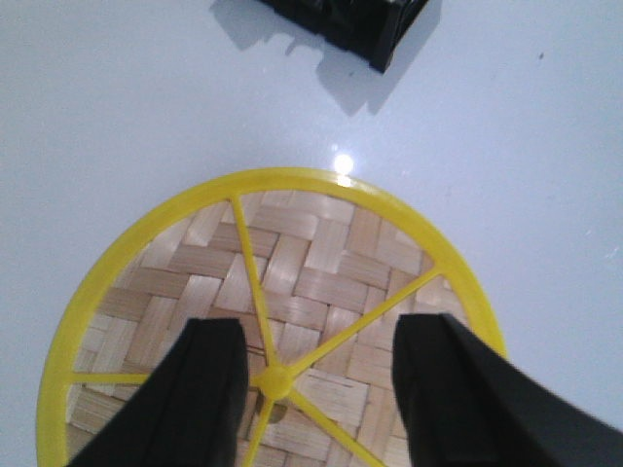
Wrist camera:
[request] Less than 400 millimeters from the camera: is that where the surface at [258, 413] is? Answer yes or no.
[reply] Yes.
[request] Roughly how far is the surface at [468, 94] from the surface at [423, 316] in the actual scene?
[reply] roughly 371 millimeters
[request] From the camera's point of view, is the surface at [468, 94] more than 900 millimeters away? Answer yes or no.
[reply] No.
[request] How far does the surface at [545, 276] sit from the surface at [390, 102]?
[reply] About 195 millimeters, straight-line.
